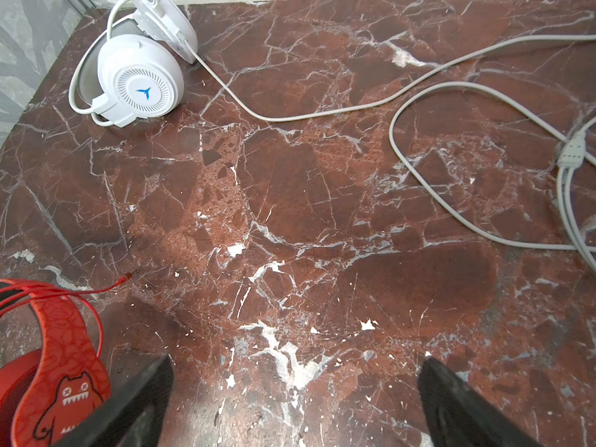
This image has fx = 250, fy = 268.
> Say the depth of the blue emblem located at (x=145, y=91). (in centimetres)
The distance from the camera to the blue emblem located at (x=145, y=91) is 32.6cm.
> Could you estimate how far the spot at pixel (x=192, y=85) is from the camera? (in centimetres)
The distance between the lens and the spot at pixel (x=192, y=85) is 38.6cm.
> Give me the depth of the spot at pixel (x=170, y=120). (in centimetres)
Relative to the camera, the spot at pixel (x=170, y=120) sits at a depth of 37.5cm.
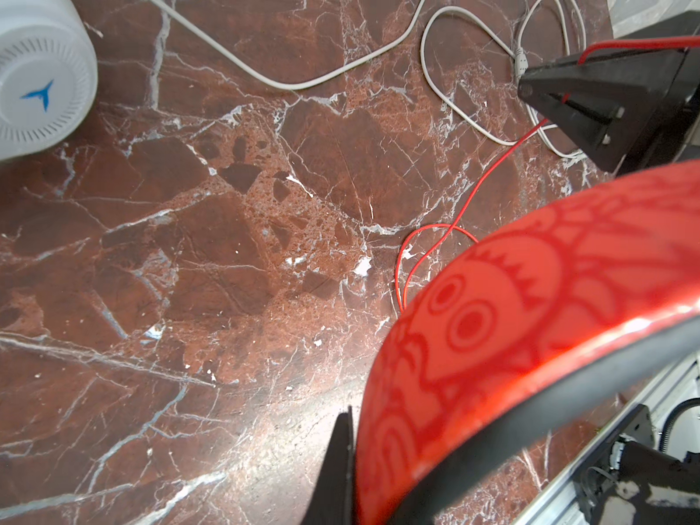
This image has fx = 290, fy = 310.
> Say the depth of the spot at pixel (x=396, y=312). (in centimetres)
The distance from the camera to the spot at pixel (x=396, y=312) is 29.8cm.
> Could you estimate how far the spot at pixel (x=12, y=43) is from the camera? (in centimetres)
The distance between the lens and the spot at pixel (x=12, y=43) is 13.5cm.
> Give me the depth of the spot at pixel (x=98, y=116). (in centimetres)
Relative to the camera, the spot at pixel (x=98, y=116) sits at a depth of 21.1cm.
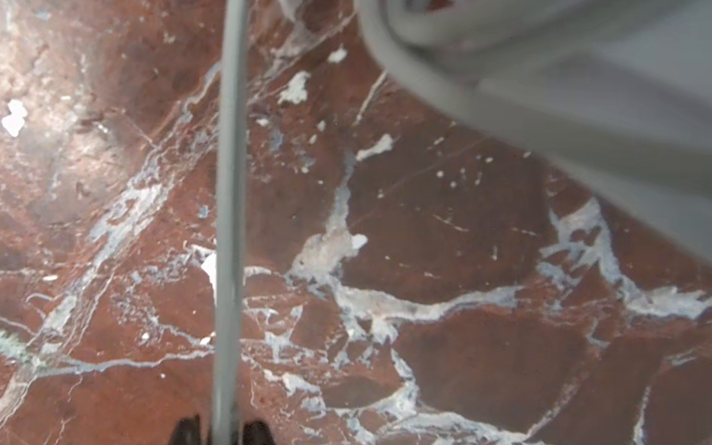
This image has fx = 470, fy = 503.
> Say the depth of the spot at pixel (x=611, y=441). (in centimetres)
The distance from the camera to the spot at pixel (x=611, y=441) is 26.1cm.
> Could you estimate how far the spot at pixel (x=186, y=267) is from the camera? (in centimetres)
The distance between the lens and the spot at pixel (x=186, y=267) is 13.2cm.
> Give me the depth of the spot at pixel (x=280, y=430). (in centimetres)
Relative to the camera, the spot at pixel (x=280, y=430) sits at a depth of 19.0cm.
